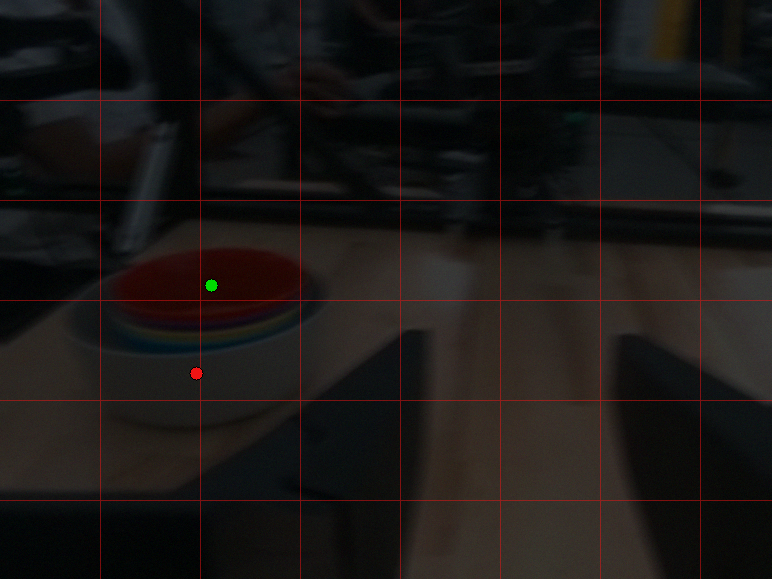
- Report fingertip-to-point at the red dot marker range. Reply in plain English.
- Distance from the fingertips to the point at the red dot marker: 34.9 centimeters.
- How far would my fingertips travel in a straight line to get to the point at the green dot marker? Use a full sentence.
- The straight-line distance between the gripper tips and the point at the green dot marker is 44.6 centimeters.
